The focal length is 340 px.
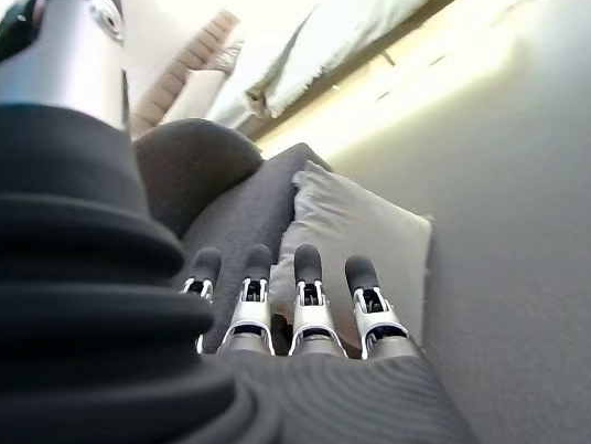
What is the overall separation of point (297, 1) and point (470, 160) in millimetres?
1270

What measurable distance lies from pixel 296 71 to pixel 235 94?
0.576 m

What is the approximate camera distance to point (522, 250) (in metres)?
0.769

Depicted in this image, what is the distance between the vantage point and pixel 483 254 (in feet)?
2.697

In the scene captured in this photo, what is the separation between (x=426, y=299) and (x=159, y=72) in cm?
276.8

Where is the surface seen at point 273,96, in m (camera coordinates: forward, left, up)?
(1.808, 0.117, 0.688)

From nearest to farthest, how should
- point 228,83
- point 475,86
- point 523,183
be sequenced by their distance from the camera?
point 523,183
point 475,86
point 228,83

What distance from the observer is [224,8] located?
3177 millimetres

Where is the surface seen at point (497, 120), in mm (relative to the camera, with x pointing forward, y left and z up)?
(990, -564, 287)

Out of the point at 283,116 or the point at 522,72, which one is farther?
the point at 283,116

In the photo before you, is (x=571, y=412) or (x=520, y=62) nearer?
(x=571, y=412)

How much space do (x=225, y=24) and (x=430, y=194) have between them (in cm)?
303.6

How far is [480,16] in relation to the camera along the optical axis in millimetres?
1274

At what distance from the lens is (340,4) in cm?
145.0

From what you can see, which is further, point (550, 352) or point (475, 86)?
point (475, 86)

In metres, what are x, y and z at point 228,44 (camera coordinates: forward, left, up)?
(2.871, 0.591, 1.571)

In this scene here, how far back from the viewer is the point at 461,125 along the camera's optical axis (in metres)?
1.079

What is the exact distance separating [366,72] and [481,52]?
0.489 m

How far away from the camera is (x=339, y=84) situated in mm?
1625

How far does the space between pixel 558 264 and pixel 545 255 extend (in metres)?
0.029

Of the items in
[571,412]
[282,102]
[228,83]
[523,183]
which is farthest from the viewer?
[228,83]

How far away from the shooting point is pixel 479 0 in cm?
123.7

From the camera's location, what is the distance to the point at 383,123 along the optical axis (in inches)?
54.61
